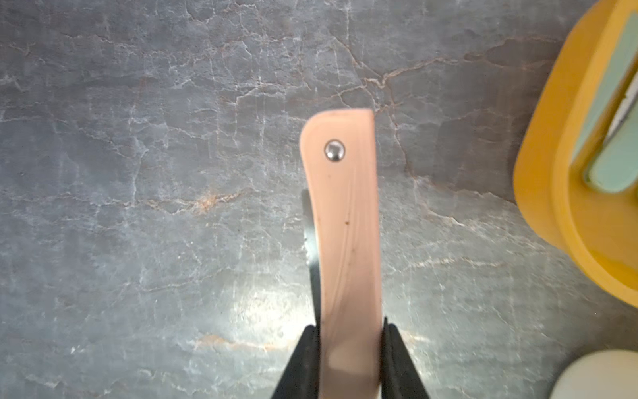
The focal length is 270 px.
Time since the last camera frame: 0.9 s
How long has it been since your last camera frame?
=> 0.9 s
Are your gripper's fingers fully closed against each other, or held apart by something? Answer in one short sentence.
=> My fingers are held apart, partly open around an object.
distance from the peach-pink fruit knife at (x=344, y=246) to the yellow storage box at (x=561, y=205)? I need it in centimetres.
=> 9.4
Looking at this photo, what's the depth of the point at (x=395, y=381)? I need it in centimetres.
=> 6.8
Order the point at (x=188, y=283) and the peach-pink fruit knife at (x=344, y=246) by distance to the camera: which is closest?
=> peach-pink fruit knife at (x=344, y=246)
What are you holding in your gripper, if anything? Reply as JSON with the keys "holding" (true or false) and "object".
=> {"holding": true, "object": "peach-pink folding knife"}
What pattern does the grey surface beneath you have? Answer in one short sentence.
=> It has a marble-like pattern of thin, crack-like veins.
